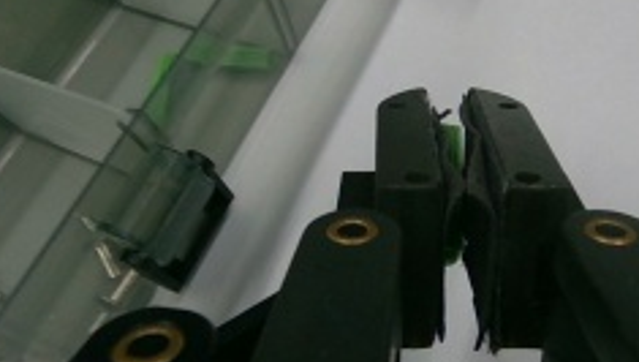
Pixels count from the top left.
The camera's distance to point <20, 156> comes out to 17.6 cm.
In camera coordinates, point <289, 53> has a depth of 16.8 cm.
The distance between the lens and point <452, 327> is 13.0 cm.
The camera's distance to point <444, 58> comes out to 16.2 cm.
Relative to the camera, point <439, 159> sits at a depth of 9.2 cm.
Seen from the camera, point <335, 276> lies at a depth of 6.9 cm.
The 3D distance between point <289, 53> and point <444, 58> comes to 4.4 cm.
